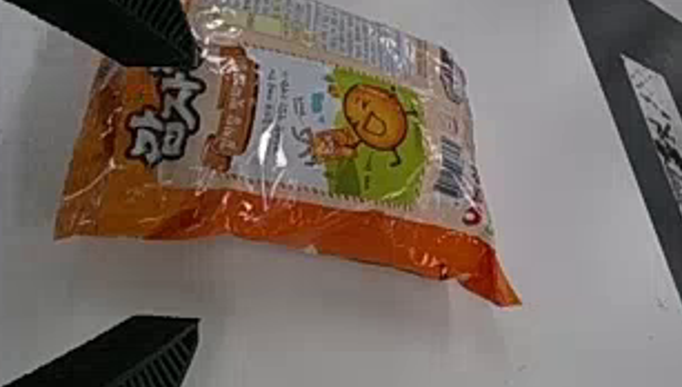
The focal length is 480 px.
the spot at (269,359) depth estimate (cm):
22.8
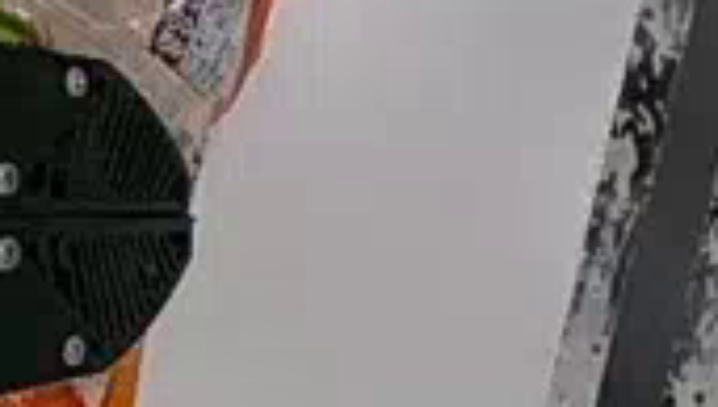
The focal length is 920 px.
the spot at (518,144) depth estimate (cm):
40.7
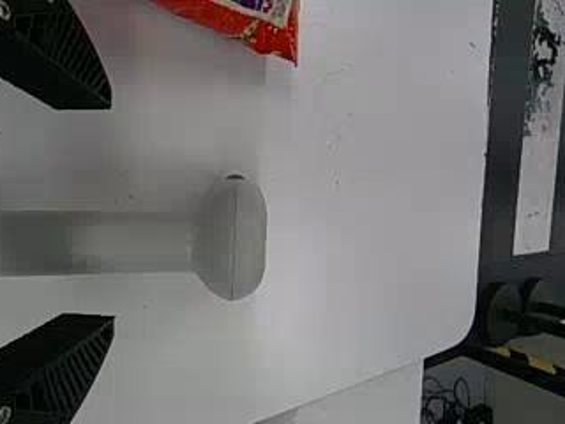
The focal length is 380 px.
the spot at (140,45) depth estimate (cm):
21.6
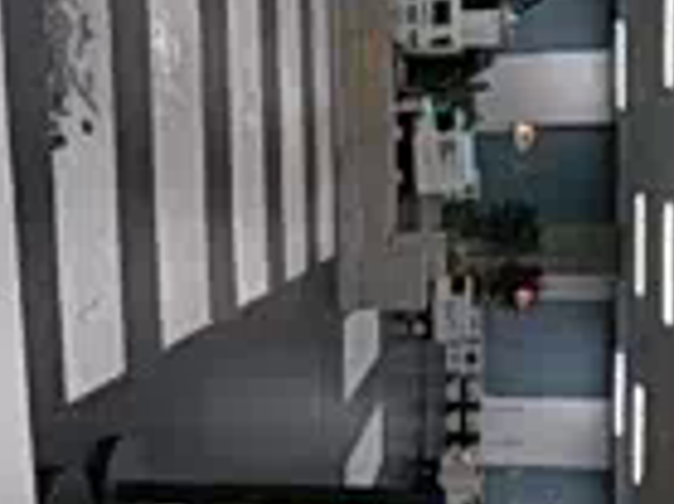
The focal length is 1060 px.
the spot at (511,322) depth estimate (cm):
1370.8
